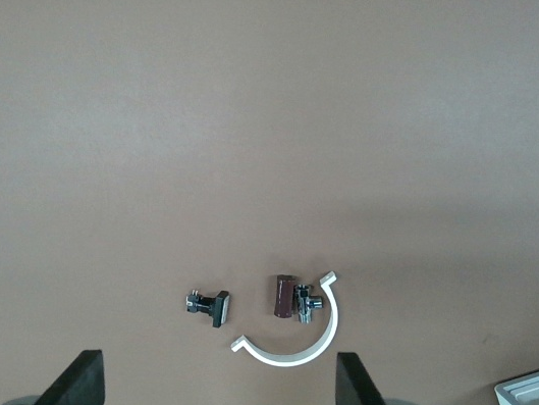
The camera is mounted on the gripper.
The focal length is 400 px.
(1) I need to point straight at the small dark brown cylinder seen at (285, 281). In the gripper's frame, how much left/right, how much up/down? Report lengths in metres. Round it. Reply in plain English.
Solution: In the gripper frame, pointing the fingers straight at the small dark brown cylinder seen at (285, 281) calls for a shift of 0.07 m to the right and 0.06 m down.
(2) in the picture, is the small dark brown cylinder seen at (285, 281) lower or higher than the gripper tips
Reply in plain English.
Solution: The small dark brown cylinder seen at (285, 281) is higher in the picture.
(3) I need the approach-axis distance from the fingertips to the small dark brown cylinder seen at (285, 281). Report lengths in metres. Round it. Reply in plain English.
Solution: In the pointing direction, the distance still to close between the jaws and the small dark brown cylinder seen at (285, 281) is 0.43 m.
